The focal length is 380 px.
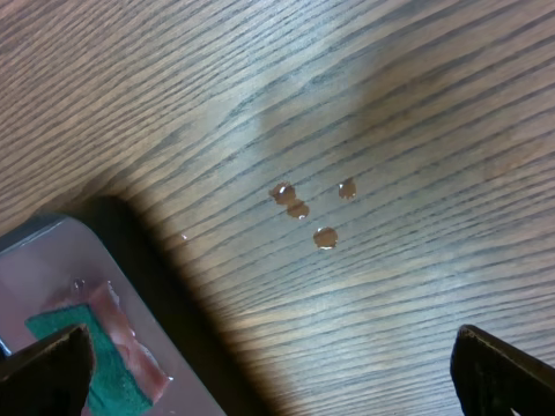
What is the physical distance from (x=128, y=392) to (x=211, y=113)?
19.2cm

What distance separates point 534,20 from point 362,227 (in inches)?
4.67

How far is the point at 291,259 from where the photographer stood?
8.71 inches

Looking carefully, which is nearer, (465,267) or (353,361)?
(465,267)

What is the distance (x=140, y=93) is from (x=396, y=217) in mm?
151

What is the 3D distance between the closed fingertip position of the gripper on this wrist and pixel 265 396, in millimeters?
201

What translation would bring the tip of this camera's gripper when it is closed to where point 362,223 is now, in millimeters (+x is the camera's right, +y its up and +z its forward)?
(48, 26, 110)

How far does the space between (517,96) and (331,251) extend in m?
0.117

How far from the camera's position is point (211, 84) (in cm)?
19.0

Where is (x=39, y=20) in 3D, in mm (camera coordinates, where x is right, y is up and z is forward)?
(-124, 98, 191)

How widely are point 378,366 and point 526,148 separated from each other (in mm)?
154

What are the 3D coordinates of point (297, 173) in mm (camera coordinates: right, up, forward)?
(11, 18, 200)

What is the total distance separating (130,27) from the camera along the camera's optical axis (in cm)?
18.5

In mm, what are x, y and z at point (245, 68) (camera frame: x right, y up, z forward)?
(-16, 69, 184)

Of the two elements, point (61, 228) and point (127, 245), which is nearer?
point (127, 245)

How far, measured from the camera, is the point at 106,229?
195 millimetres

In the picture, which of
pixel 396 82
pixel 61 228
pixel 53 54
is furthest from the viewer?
pixel 61 228

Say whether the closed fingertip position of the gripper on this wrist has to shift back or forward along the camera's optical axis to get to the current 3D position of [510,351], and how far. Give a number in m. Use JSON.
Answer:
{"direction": "back", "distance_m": 0.018}

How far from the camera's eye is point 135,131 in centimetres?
20.6

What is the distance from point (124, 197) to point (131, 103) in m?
0.057

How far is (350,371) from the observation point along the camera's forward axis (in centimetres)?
24.6

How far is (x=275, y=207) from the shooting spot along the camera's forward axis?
210 mm

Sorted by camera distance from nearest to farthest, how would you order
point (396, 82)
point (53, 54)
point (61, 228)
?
point (396, 82) < point (53, 54) < point (61, 228)

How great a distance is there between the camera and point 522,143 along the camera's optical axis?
176mm

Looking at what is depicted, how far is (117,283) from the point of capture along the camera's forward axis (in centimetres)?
24.6

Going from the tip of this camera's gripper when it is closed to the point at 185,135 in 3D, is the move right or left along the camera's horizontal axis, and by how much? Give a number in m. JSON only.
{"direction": "left", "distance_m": 0.048}
